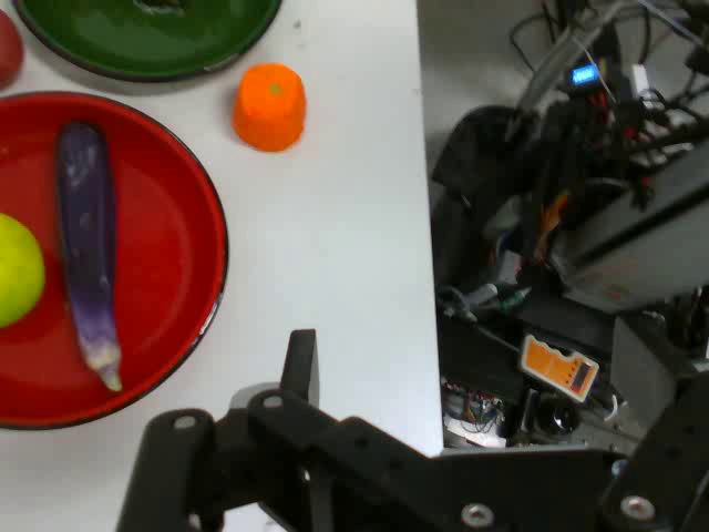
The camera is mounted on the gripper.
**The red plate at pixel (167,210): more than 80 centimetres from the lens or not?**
nope

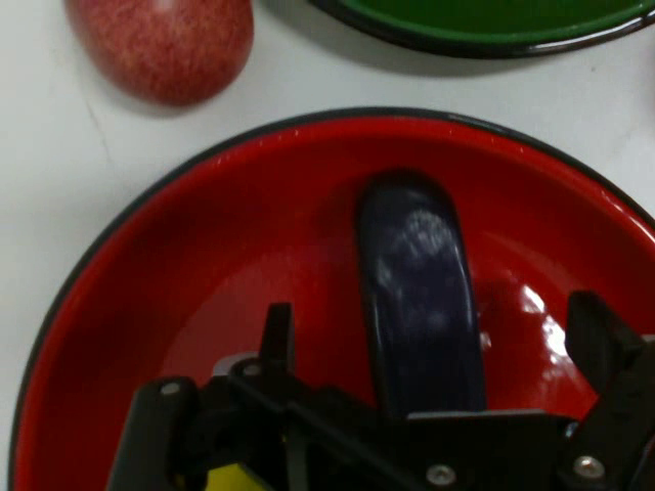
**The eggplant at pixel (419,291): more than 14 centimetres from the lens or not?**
yep

